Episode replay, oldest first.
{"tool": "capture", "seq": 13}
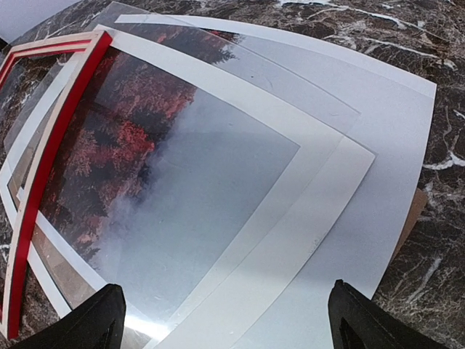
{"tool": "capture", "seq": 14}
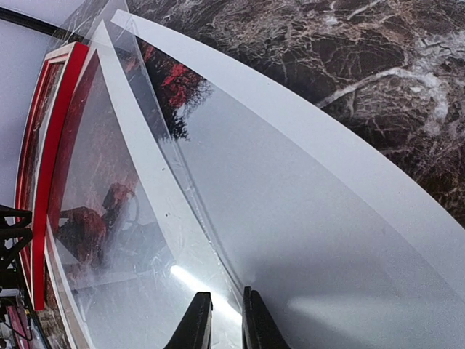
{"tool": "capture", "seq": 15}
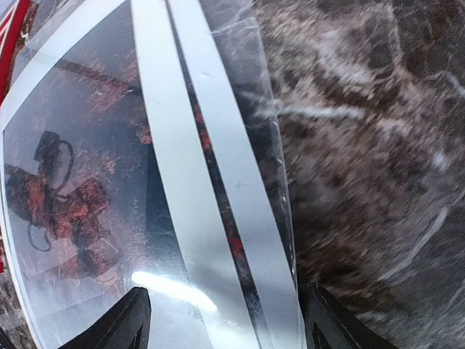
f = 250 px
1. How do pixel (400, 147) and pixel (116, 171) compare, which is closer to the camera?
pixel (400, 147)
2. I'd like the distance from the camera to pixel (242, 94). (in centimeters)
roughly 10.9 cm
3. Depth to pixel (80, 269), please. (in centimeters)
roughly 15.0 cm
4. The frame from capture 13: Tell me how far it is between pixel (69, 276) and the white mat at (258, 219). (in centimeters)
roughly 20.2 cm
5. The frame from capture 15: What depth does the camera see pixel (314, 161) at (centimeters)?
roughly 9.7 cm
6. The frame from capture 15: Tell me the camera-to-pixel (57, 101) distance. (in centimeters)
roughly 16.9 cm
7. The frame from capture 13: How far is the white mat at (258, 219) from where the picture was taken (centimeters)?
roughly 17.3 cm
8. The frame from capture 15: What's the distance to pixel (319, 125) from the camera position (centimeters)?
roughly 9.7 cm
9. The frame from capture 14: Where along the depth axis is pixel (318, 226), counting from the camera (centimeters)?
roughly 8.8 cm
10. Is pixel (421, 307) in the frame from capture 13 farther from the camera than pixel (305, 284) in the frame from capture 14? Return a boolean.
true
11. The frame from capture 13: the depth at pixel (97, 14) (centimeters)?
roughly 32.1 cm
